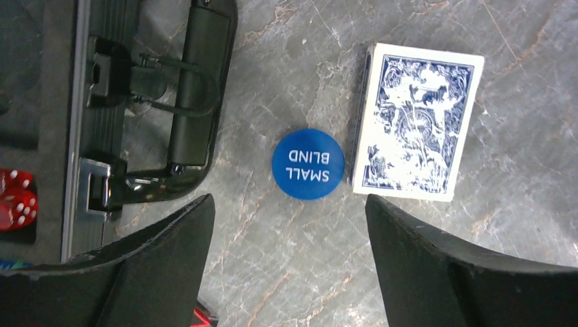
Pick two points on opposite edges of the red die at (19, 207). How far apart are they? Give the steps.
True size ≈ 2.3 cm
Edge pixels: (19, 187), (19, 227)
Apparent size = 227 - 187 = 40 px
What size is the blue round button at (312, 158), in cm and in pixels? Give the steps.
True size ≈ 4.7 cm
Edge pixels: (282, 190), (332, 139)
Apparent size = √((332 - 282)² + (190 - 139)²) = 71 px
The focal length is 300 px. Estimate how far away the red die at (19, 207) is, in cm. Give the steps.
Distance from the camera = focal length × true size / apparent size = 300 × 2.3 / 40 = 17.2 cm
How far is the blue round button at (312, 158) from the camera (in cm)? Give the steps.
Distance from the camera = focal length × true size / apparent size = 300 × 4.7 / 71 = 19.9 cm
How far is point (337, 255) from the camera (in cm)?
21.7
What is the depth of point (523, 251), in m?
0.219
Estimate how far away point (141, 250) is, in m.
0.080
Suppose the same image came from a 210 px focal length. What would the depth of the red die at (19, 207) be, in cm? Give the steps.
Distance from the camera = focal length × true size / apparent size = 210 × 2.3 / 40 = 12.1 cm
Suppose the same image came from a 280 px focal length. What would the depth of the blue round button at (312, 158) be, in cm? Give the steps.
Distance from the camera = focal length × true size / apparent size = 280 × 4.7 / 71 = 18.5 cm
